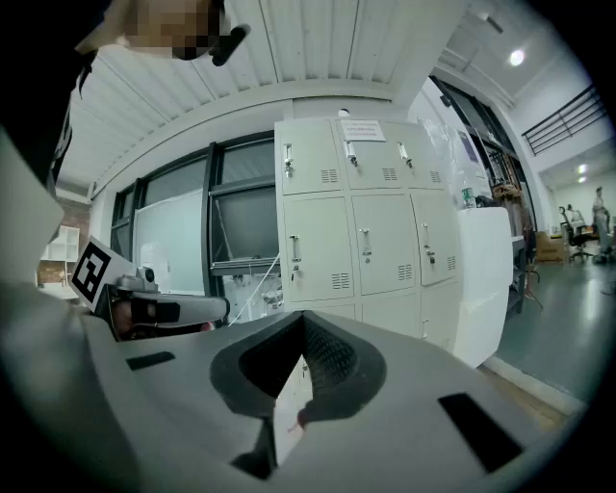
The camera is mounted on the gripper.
What's the as-the-crow-flies distance from pixel (435,193) to the lockers at (372,241)? A rough figure will do. -> about 45 cm
Camera-to-pixel (210,188) range? A rough figure will do. -> about 134 cm
depth of the lockers at (372,241)
A rough figure will do. -> about 57 cm
